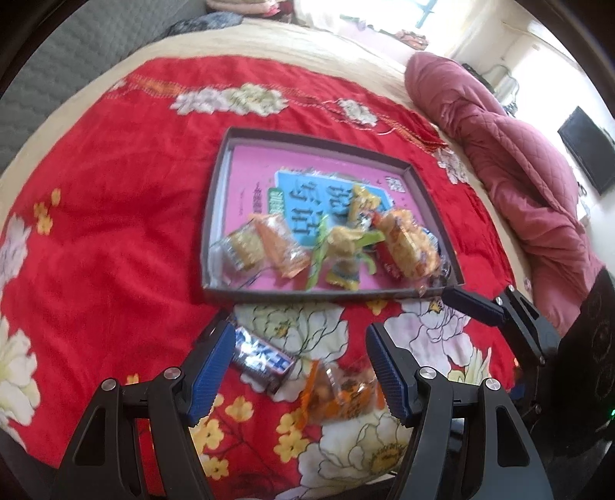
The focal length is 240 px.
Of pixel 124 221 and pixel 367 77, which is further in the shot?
pixel 367 77

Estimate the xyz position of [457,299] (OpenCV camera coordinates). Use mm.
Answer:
(112, 26, 145)

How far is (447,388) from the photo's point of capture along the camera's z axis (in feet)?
0.207

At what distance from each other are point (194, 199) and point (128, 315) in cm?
13.7

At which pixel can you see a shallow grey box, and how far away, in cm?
(331,296), 20.2 cm

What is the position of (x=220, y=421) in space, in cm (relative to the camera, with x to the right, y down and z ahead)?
(-6.3, 12.1, 14.5)

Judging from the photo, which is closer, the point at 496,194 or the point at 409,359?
the point at 409,359

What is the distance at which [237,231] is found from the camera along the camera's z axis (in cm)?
20.1

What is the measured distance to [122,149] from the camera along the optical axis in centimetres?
22.0

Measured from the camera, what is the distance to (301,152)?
31.7 cm

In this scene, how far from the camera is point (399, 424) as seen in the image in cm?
18.0

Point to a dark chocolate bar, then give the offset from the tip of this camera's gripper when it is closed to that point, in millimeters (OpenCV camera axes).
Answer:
(265, 360), offset (-29, 40, 41)

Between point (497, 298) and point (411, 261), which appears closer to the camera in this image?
point (497, 298)

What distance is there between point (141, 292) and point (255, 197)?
0.519ft

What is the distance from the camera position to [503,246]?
0.425 m

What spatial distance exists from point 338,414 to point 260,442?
6.5cm

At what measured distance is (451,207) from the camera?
383mm

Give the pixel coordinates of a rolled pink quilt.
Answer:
(519,162)

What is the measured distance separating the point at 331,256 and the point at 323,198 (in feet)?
0.361

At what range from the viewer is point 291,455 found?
14.5cm
